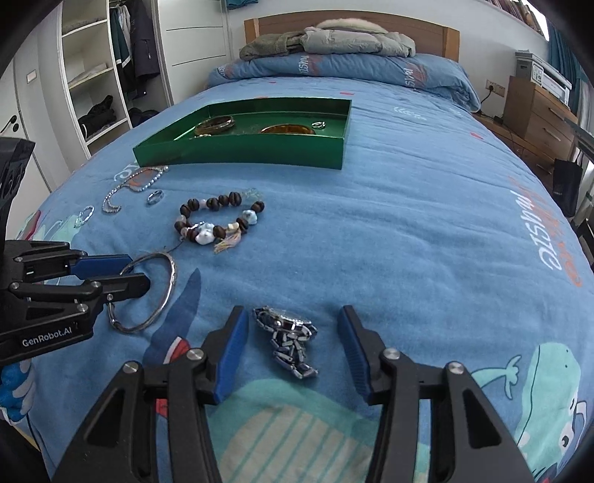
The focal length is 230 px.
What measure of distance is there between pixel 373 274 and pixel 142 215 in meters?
0.22

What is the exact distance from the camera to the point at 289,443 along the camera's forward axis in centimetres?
7.6

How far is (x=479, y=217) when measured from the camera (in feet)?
0.53

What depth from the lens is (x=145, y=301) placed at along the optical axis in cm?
12.8

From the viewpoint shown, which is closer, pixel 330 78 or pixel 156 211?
pixel 156 211

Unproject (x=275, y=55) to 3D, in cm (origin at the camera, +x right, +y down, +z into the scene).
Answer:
(-10.5, -109.4, 92.9)

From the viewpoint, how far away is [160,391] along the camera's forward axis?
2.37 inches

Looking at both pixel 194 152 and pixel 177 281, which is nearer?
pixel 177 281

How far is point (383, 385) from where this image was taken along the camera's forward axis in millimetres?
64

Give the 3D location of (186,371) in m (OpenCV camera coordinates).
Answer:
(-0.037, 0.042, 0.064)

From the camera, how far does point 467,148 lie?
11.49 inches

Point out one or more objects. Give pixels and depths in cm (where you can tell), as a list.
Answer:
- metal watch [290,338]: 10.5 cm
- wooden dresser [538,108]
- wardrobe [104,74]

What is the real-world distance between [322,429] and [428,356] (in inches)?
2.57

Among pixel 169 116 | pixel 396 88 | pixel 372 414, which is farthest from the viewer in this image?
pixel 396 88

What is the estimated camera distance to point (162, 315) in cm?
12.1

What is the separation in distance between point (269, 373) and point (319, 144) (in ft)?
0.64

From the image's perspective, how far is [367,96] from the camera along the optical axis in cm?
54.2

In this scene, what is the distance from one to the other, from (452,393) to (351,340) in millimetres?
50
